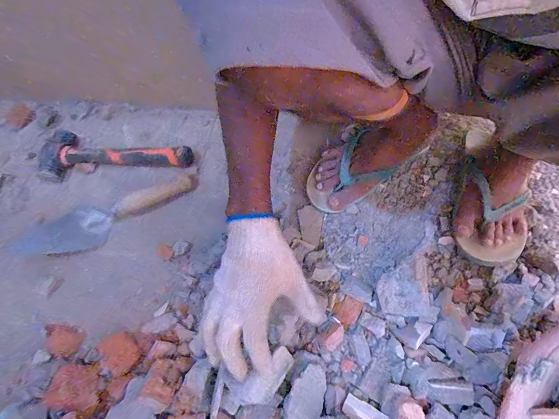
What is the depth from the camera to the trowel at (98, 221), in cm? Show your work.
Edges: (16, 243), (196, 186)
Actual size parallel to the image plane ≈ 33.0 cm
Size in pixels = √((196 − 16)² + (243 − 186)²) = 189 px
Focal length ≈ 310 px
Depth = focal length × actual size ÷ size in pixels = 310 × 33.0 ÷ 189 = 54.1 cm
